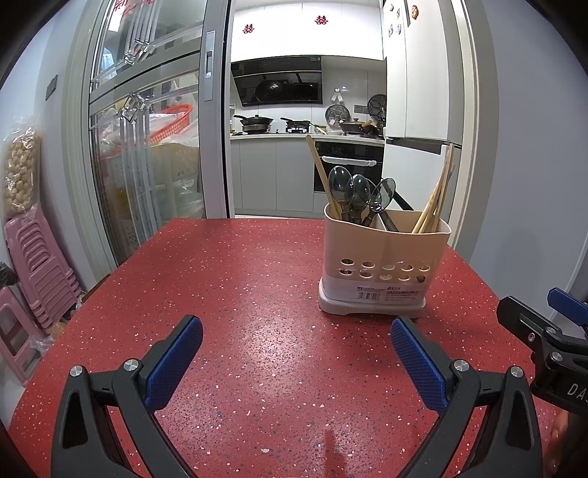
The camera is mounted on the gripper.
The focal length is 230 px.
Out of the beige utensil holder at (382,257) and the red speckled table at (228,287), closest to the camera is the beige utensil holder.
The estimated depth of pixel (350,278) from the camera is 26.4 cm.
Depth-wise, of pixel (306,360) and pixel (456,149), the nearer is pixel (306,360).
The z-distance from the camera to pixel (419,363) is 7.6 cm.
